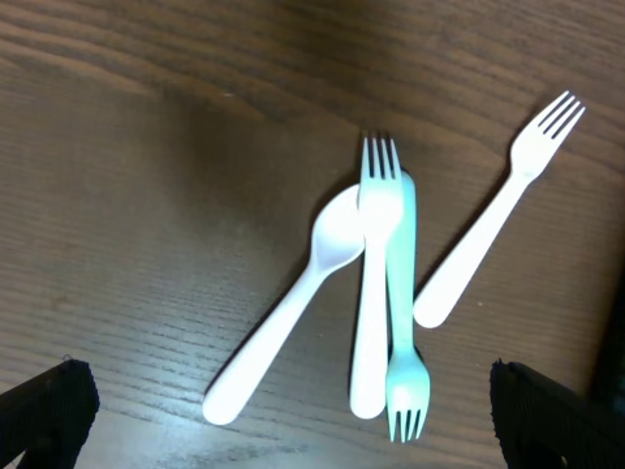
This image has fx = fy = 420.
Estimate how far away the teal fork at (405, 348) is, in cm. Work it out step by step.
Real size ≈ 12.8 cm
Edges: (399, 224), (411, 439)
Apparent size = √((411 − 399)² + (439 − 224)²) = 215 px
Depth = focal length × real size ÷ apparent size = 420 × 12.8 ÷ 215 = 25.0 cm
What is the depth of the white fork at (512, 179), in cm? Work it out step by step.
Real size ≈ 16.8 cm
Edges: (418, 322), (569, 95)
Apparent size = √((569 − 418)² + (322 − 95)²) = 273 px
Depth = focal length × real size ÷ apparent size = 420 × 16.8 ÷ 273 = 25.8 cm
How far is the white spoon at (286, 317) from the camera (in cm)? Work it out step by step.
Real size ≈ 14.6 cm
Edges: (219, 424), (358, 205)
Apparent size = √((358 − 219)² + (424 − 205)²) = 259 px
Depth = focal length × real size ÷ apparent size = 420 × 14.6 ÷ 259 = 23.7 cm
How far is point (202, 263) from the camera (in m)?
0.239
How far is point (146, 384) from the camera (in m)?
0.237
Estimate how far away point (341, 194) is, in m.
0.236
